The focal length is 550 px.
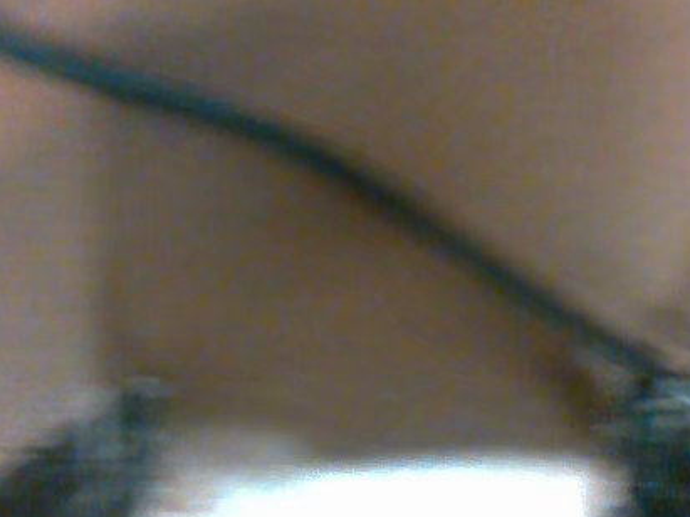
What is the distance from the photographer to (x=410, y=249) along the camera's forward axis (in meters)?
0.10

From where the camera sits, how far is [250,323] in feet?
0.33

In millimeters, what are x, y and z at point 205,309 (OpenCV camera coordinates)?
(-25, 9, 100)

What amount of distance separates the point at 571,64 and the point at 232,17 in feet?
0.20

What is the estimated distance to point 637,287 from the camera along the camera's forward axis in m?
0.10

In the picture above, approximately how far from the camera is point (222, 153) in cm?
9.8

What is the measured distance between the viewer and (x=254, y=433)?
0.338 feet

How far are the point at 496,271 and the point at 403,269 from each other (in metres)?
0.02

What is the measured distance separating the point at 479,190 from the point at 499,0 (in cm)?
3.4

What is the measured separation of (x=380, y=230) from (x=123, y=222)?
0.05 m

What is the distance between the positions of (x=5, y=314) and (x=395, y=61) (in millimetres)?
81

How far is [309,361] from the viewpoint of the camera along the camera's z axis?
102 millimetres

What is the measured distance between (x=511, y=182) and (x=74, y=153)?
7.8 centimetres

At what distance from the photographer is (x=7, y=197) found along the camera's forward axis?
9.9 centimetres

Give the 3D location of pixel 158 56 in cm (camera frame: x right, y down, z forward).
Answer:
(-3.3, -3.6, 9.6)

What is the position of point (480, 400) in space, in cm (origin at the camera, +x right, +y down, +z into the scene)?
(2.6, 2.7, 10.2)

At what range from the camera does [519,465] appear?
0.10 metres

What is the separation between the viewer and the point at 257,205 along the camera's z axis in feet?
0.32
